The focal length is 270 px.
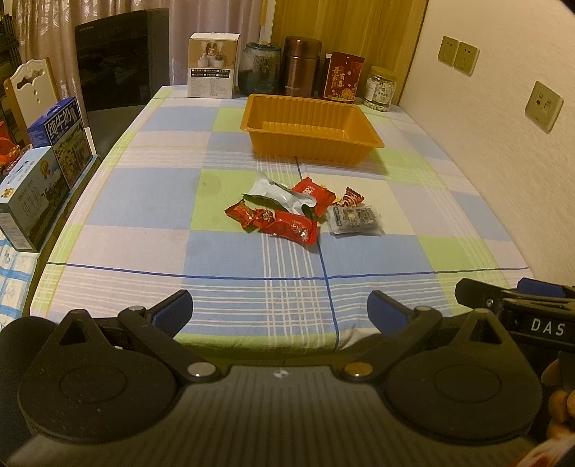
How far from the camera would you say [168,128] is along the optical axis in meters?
0.545

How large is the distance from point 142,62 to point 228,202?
0.748 m

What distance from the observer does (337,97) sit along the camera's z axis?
76.3 cm

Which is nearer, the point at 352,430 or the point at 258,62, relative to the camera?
the point at 352,430

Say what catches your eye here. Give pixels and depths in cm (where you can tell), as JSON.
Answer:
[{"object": "white box", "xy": [213, 66], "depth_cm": 62.3}, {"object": "silver-green pouch", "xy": [279, 196], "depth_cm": 39.0}, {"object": "brown flask", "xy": [301, 66], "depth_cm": 67.9}, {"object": "clear dark-printed packet", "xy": [356, 217]}, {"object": "empty orange plastic tray", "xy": [311, 126], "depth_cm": 62.6}, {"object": "checked cloth", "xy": [144, 223], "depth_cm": 35.0}]

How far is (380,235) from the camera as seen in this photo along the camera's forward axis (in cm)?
39.5

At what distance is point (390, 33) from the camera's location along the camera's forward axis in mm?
674

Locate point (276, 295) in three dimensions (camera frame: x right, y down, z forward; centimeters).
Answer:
(-0.5, 7.8, 30.5)

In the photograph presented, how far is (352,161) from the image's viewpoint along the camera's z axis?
0.518m

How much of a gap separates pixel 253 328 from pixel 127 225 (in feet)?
0.760

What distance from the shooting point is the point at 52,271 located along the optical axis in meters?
0.264

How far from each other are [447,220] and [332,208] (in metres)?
0.252

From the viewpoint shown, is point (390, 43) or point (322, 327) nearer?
point (322, 327)

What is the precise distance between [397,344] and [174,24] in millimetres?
1003

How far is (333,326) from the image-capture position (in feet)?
0.936

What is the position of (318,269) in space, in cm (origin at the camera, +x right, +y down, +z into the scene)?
(4.8, 5.3, 34.0)

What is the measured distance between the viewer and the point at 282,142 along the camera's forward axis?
0.478 metres

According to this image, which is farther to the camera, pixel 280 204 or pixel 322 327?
pixel 280 204
